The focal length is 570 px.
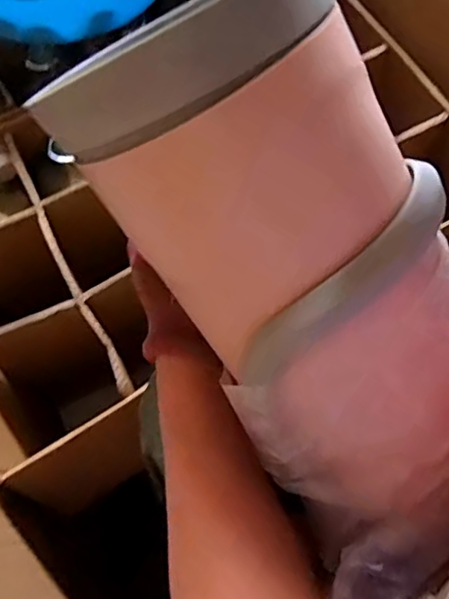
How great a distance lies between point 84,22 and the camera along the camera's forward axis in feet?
2.04

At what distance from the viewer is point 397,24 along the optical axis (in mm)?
692

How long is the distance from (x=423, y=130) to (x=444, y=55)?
0.345 feet

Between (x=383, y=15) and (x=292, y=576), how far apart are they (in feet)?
2.22

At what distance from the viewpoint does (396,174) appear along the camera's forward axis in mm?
258

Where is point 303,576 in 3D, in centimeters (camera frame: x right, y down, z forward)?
(4.1, 13.6, 30.9)

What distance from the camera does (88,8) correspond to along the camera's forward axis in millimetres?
606

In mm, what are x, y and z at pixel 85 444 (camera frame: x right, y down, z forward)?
(-124, 125, 540)

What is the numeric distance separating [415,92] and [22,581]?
0.63m

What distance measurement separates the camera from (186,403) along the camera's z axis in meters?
0.33

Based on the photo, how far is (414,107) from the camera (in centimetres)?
63.8

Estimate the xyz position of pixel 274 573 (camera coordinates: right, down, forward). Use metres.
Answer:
(0.025, 0.130, 0.298)

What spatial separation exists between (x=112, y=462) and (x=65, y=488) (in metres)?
0.05

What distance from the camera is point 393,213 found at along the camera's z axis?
25.0cm

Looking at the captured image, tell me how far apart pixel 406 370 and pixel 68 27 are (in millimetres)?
561

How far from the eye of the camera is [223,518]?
299 millimetres

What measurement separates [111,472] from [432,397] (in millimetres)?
398

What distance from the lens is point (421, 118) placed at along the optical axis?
636 millimetres
